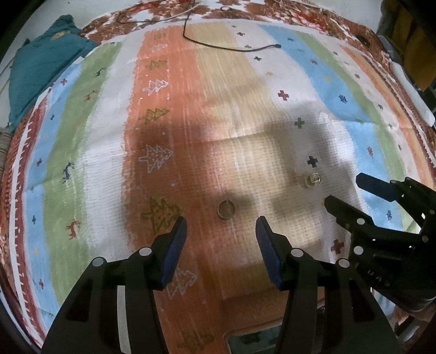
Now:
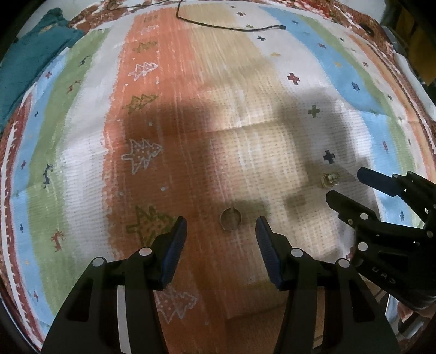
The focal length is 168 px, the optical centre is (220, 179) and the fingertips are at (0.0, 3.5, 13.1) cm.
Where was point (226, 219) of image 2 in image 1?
[222, 209]
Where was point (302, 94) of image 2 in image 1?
[290, 109]
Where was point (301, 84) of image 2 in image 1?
[290, 100]
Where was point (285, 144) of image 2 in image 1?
[272, 151]
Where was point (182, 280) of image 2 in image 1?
[185, 259]
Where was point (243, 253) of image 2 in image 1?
[236, 238]
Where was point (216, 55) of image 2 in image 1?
[218, 75]
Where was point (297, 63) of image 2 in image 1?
[289, 80]
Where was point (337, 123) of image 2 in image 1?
[321, 132]
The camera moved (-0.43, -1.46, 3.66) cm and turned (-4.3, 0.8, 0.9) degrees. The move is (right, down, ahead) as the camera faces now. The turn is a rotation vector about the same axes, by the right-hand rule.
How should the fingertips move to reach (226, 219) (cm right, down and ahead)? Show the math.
Match in image 1: (222, 209)
Lens distortion: small
With the camera's turn undone = (222, 209) rotated by (4.3, -0.8, -0.9) degrees = (220, 196)
Disparity in y = 196 - 219 = -23 px
Pixels from centre = 196 - 179 = 17 px
Depth = (focal length * move down - pixels from centre * move ahead) / disparity = (168 * (-1.46) - 17 * 3.66) / (-23) = (-245.28 - 62.22) / (-23) = -307.5 / (-23) = 13.4 cm
Right of the camera = (x - centre x) * depth / focal length = (226 - 220) * 13.4 / 168 = 0.5 cm
Down from the camera = (y - centre y) * depth / focal length = (219 - 179) * 13.4 / 168 = 3.2 cm
Offset = (right, down, depth) - fingertips = (0.5, 3.2, 13.4) - (0.0, 3.5, 13.1) = (0.5, -0.3, 0.3) cm
Is that point where the fingertips would close? yes
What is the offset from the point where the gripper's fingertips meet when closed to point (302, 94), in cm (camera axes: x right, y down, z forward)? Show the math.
Match in image 1: (290, 109)
Lens distortion: too large to triangulate
Depth ≈ 16.8 cm
Right of the camera ≈ 10.0 cm
Down from the camera ≈ -10.4 cm
Offset = (right, down, depth) - fingertips = (10.0, -10.4, 16.8) - (0.0, 3.5, 13.1) = (10.0, -13.9, 3.7) cm
Is that point where the fingertips would close? no
